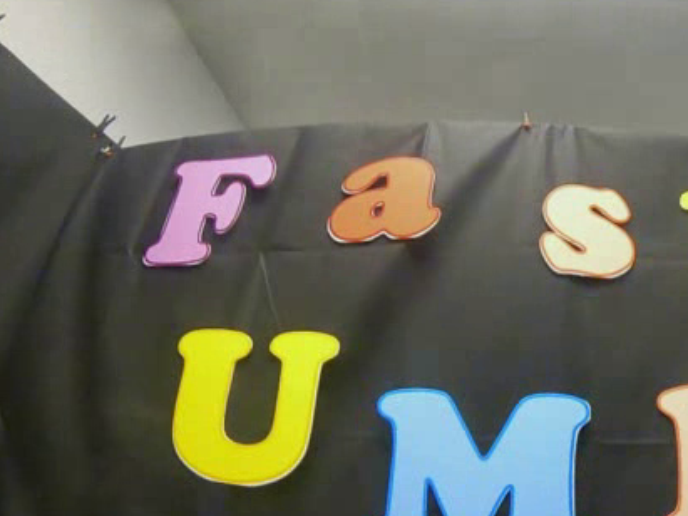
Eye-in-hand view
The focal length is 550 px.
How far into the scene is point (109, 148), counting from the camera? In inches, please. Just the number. 61.2
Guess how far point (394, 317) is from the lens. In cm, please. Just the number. 97.0
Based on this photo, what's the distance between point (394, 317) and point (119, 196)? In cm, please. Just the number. 87.4
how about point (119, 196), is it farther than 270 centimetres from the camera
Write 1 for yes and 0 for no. 0
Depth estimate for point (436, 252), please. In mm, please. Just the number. 1025
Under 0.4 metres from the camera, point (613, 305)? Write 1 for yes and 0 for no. 0
